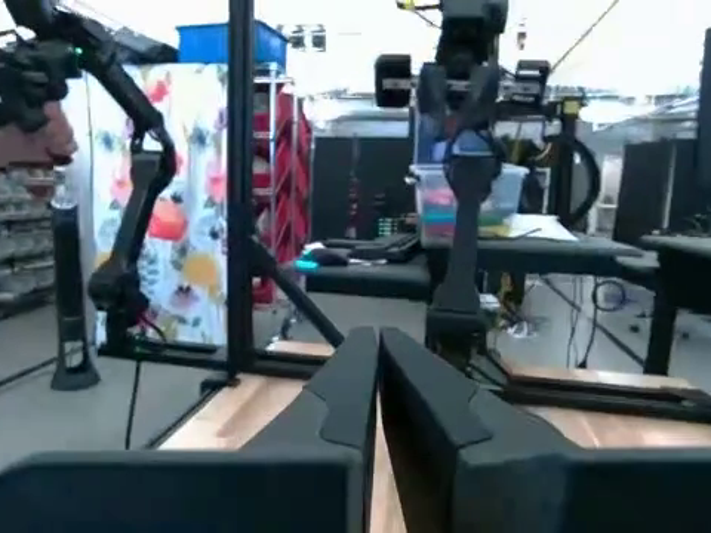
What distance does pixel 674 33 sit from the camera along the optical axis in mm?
4100

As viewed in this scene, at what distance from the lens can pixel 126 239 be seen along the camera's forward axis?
878mm

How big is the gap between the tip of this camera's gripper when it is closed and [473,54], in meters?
0.522

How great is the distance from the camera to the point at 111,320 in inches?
34.09

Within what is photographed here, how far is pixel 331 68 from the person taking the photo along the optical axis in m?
4.301

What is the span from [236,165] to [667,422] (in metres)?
0.738

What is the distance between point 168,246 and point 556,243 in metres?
2.312

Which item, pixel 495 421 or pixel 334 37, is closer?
pixel 495 421

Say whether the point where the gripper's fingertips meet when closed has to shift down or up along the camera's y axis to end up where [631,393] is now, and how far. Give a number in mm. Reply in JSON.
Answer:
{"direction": "down", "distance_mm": 182}

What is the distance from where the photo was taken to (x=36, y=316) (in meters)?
3.719

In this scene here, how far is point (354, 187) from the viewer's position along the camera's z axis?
14.334ft

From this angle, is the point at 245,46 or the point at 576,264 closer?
the point at 245,46

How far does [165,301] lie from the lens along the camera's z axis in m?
2.883

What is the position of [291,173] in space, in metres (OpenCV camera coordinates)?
(-0.586, -0.835, 4.312)

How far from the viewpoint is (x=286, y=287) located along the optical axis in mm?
807

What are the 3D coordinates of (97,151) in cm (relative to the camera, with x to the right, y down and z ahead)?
(-152.3, -67.7, 274.0)

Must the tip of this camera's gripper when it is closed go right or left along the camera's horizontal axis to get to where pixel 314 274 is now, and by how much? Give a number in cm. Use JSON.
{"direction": "left", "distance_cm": 10.3}

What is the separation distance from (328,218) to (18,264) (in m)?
2.623

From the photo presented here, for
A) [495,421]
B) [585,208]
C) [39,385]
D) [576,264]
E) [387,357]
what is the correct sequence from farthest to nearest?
[39,385] → [585,208] → [576,264] → [387,357] → [495,421]

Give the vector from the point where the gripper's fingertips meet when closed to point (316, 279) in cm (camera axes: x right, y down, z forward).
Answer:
(-10.0, 1.1, 102.9)

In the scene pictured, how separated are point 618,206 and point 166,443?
5162mm

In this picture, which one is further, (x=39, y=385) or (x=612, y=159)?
(x=612, y=159)

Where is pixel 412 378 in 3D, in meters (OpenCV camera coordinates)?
(0.009, 0.018, 0.079)

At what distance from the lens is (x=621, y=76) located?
13.877ft

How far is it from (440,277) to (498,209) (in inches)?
17.28

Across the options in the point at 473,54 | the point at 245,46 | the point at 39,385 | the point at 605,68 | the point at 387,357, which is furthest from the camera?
the point at 605,68

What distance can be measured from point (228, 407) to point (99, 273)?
0.381 meters
